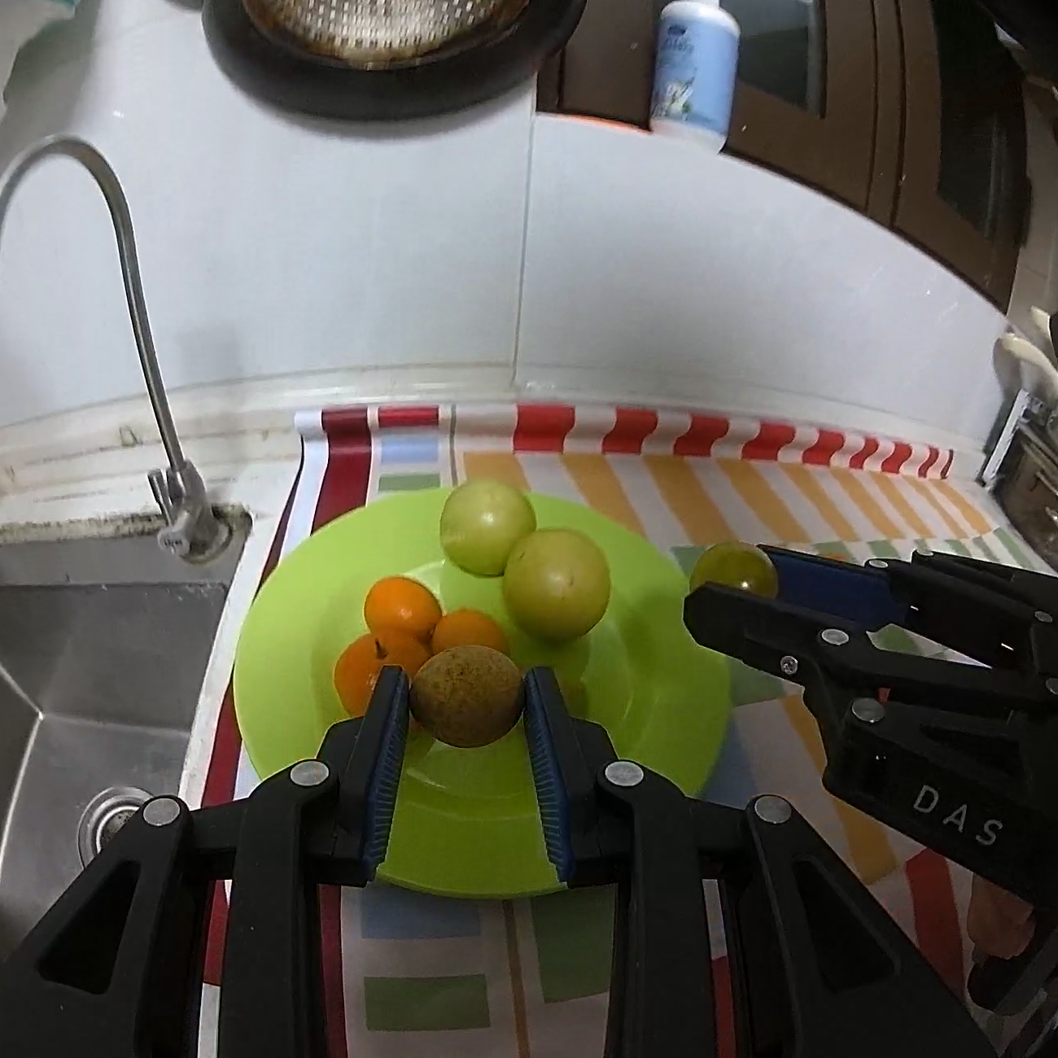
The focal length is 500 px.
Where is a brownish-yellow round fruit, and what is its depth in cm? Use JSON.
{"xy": [464, 699], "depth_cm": 11.1}
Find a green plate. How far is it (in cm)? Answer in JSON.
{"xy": [464, 835], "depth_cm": 15.4}
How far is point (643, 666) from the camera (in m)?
0.217
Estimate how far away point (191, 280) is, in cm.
26.8
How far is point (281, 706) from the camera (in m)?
0.187
